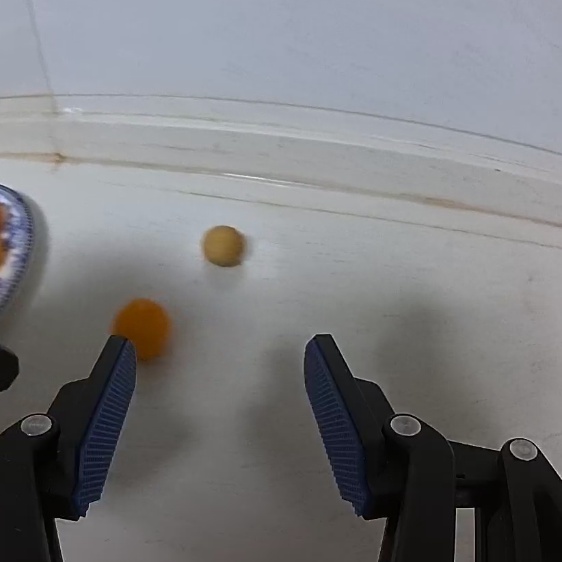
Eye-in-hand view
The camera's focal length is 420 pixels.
The depth at the small tan round fruit seen at 222,243 is 10 inches.
Width-wise, the small tan round fruit seen at 222,243 comes in at 1 inch.
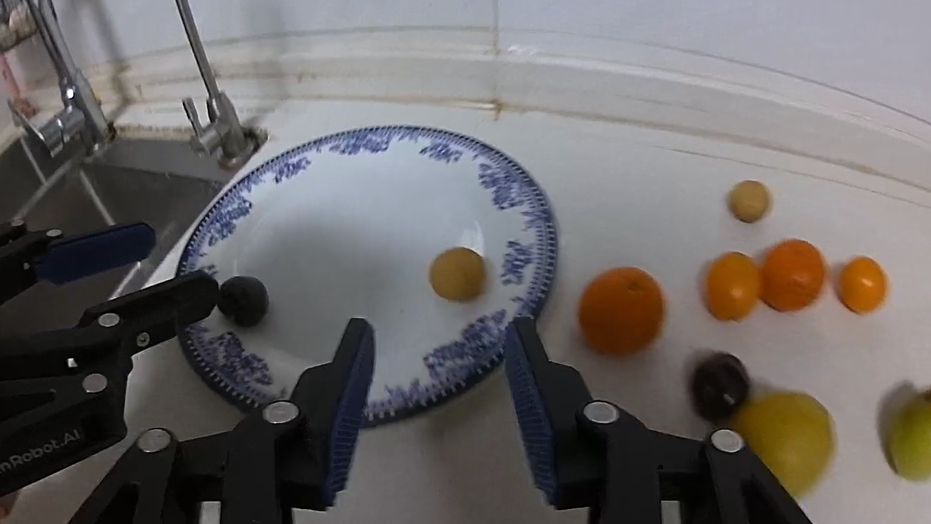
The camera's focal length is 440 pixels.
The depth at the small dark fruit seen at 718,388 is 6 inches.
Width-wise, the small brownish-yellow fruit seen at 458,276 comes in at 1 inch.
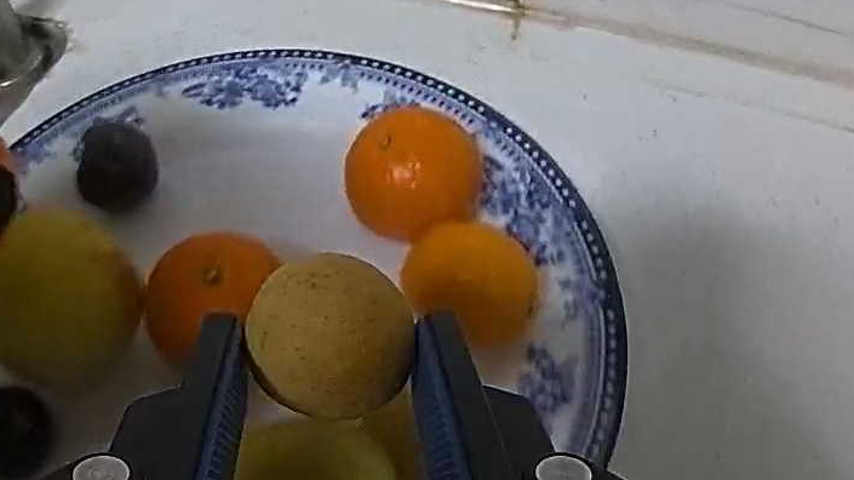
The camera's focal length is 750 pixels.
The depth at the small tan round fruit seen at 327,329 is 4 inches.
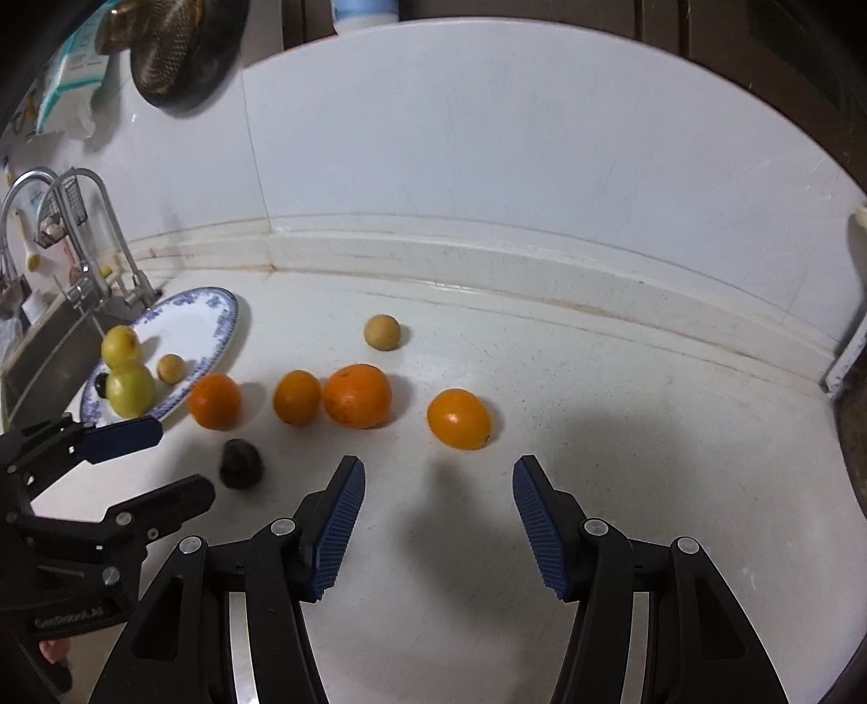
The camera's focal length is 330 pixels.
The depth at the yellow round fruit seen at 169,367 is 8 inches.
